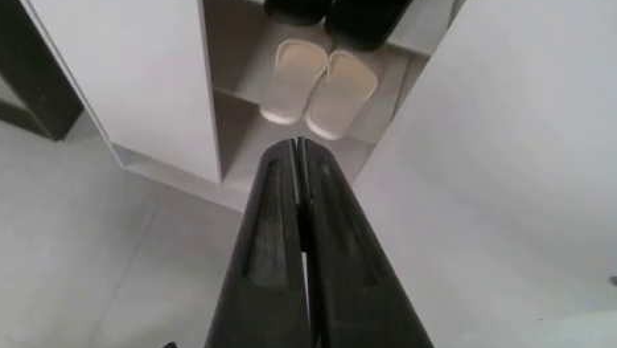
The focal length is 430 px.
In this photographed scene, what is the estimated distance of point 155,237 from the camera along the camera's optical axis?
992 millimetres

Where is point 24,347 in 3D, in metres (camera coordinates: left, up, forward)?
(0.628, -0.384, 0.888)

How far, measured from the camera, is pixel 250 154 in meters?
0.954

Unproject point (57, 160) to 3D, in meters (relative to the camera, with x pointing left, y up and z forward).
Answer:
(0.642, 0.034, 1.040)

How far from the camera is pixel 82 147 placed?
41.56 inches

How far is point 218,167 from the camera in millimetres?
884

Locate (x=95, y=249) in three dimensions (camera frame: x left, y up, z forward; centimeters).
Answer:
(50.3, -17.8, 97.0)

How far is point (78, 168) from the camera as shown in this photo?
1037mm

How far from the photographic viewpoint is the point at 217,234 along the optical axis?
100.4 cm

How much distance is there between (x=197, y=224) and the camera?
3.308 ft

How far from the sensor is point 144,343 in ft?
2.992

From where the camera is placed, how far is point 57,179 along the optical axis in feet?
3.354
